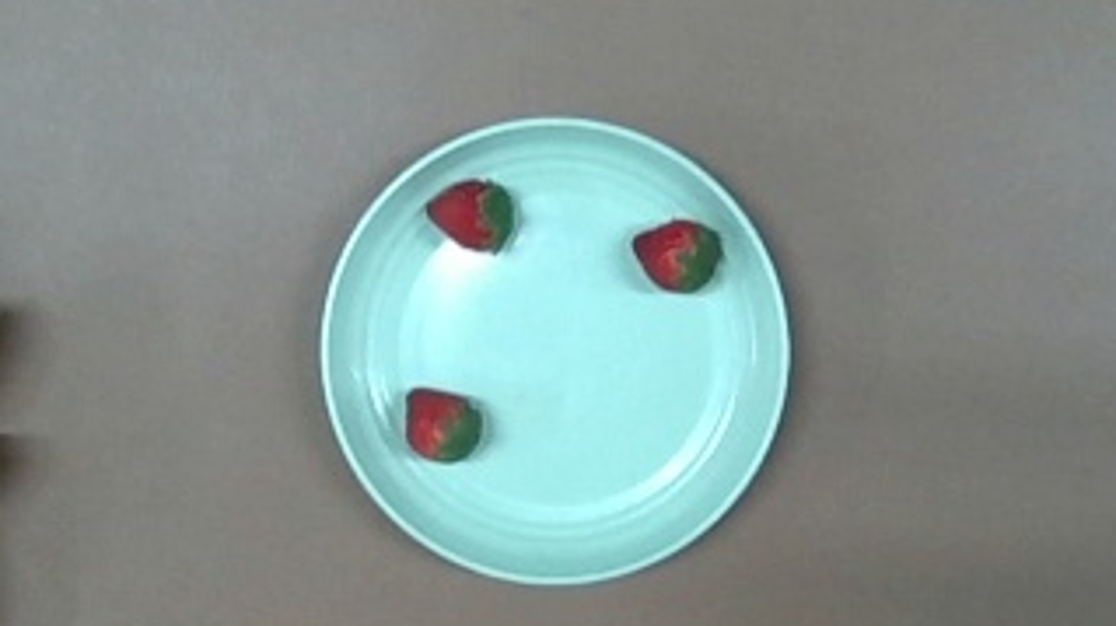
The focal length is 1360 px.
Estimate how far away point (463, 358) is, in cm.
60.0
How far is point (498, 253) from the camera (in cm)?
59.3
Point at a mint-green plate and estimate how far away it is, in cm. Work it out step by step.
Pixel: (631, 396)
Edge pixels: (323, 349), (788, 349)
Size in the image = 788 − 323 = 465 px
Real size ≈ 19.9 cm
Depth = focal length × real size ÷ size in the image = 1360 × 19.9 ÷ 465 = 58.2 cm
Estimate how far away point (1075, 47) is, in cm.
57.8
